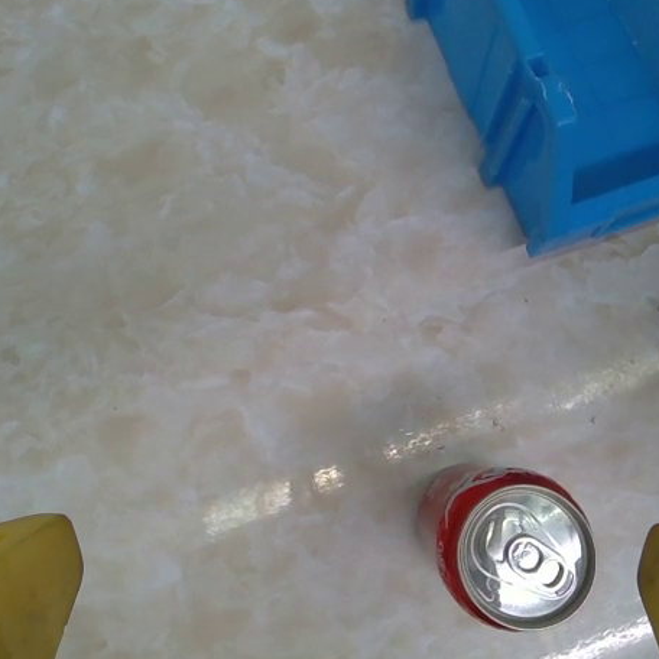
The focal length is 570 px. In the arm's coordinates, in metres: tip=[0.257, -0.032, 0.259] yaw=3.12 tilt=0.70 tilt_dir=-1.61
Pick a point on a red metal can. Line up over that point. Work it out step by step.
Red metal can: at (509, 546)
Going straight down, the gripper lands at: (353, 500)
Offset right in the picture: about 0.060 m
Offset up in the picture: about -0.014 m
Picture right, in the arm's axes = (cos(yaw), sin(yaw)) = (cos(3.12), sin(3.12)) = (-1.000, 0.022)
Picture up, in the arm's axes = (-sin(yaw), cos(yaw)) = (-0.022, -1.000)
Move = offset right * picture right + offset up * picture up = 0.060 * (-1.000, 0.022) + (-0.014) * (-0.022, -1.000) = (-0.060, 0.015) m
New position = tip + move = (0.257, -0.032) + (-0.060, 0.015) = (0.197, -0.017) m
Distance to move = sqrt((-0.060)^2 + 0.015^2) = 0.062 m
Lined up before moving (within 0.02 m)? 0.062 >= 0.02, so no
